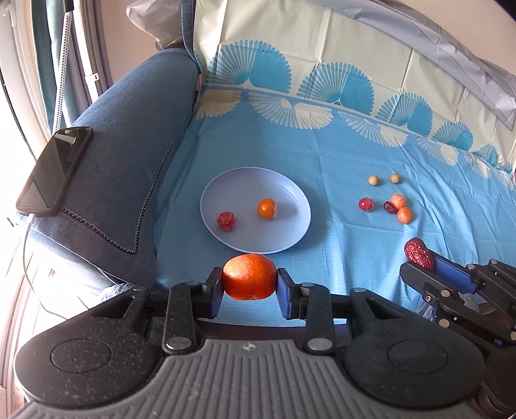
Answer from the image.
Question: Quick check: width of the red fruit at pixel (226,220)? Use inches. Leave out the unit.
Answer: 1.3

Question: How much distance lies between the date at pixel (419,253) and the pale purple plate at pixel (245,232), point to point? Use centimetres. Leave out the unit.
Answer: 29.7

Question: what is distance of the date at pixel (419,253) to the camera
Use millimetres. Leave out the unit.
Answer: 150

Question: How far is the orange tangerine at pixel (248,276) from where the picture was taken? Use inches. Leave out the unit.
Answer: 5.1

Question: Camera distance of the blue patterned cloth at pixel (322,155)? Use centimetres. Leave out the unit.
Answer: 58.7

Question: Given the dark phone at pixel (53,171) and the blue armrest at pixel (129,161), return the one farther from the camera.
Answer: blue armrest

